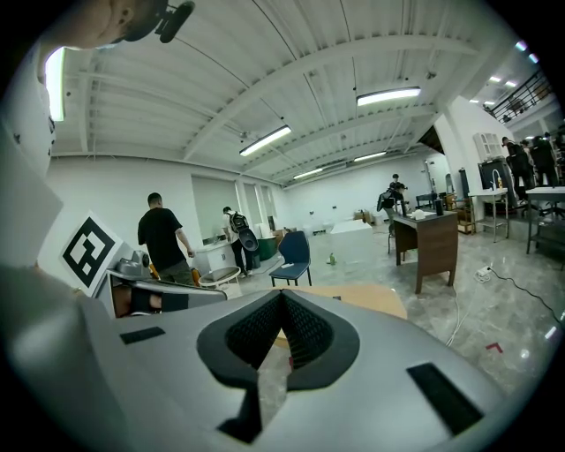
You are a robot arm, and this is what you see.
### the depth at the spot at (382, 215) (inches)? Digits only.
179.1

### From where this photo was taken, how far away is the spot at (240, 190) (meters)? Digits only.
4.018

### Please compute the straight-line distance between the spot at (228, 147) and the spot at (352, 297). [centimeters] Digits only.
341.6

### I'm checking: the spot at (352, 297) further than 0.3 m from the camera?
Yep

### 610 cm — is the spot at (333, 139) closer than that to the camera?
Yep

